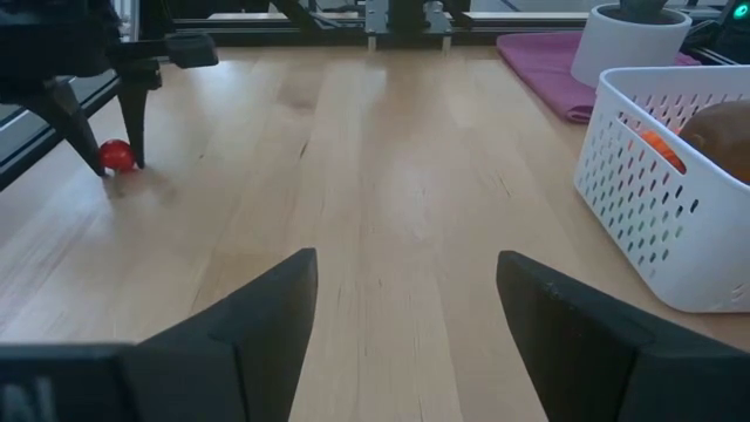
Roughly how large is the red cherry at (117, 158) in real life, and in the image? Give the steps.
Real size ≈ 2.5 cm
Edge pixels: (117, 140), (117, 170)
Size in pixels = 170 − 140 = 30 px
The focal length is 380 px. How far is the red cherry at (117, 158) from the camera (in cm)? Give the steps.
Distance from the camera = focal length × real size / size in pixels = 380 × 2.5 / 30 = 31.7 cm
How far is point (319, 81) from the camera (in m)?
0.46
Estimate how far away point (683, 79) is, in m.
0.26
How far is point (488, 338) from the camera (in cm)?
20.5
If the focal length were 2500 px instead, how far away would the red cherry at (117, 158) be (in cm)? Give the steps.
Distance from the camera = focal length × real size / size in pixels = 2500 × 2.5 / 30 = 208.3 cm
